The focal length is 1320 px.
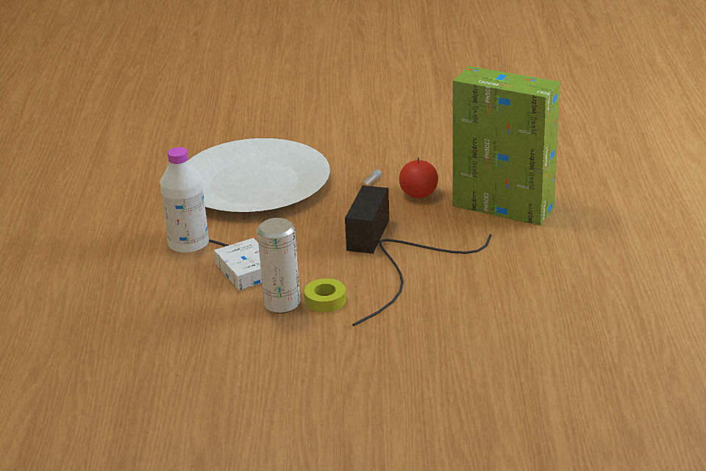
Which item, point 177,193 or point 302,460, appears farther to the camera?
point 177,193

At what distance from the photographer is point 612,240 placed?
2.037m

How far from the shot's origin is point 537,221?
208.0cm

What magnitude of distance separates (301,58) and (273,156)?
0.438 meters

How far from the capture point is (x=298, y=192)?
86.01 inches

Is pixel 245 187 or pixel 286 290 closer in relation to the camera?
pixel 286 290

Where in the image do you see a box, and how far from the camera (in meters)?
(240, 263), 1.974 meters

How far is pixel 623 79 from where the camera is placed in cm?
253.4

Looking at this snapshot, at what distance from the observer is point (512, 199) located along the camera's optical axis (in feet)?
6.831

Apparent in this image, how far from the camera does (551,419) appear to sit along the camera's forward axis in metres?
1.675

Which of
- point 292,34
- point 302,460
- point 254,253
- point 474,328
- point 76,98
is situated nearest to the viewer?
point 302,460

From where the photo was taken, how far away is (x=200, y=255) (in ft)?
6.713

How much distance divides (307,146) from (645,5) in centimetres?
95.8

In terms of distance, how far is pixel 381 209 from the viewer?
205.1cm

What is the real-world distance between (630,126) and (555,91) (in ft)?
1.340

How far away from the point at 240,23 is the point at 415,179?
875 millimetres

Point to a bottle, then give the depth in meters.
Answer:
[183, 204], 2.011 meters

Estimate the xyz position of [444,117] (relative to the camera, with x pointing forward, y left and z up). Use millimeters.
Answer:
(2423, -169, 217)

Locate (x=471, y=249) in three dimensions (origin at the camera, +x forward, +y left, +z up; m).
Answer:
(2.031, -0.182, -0.021)
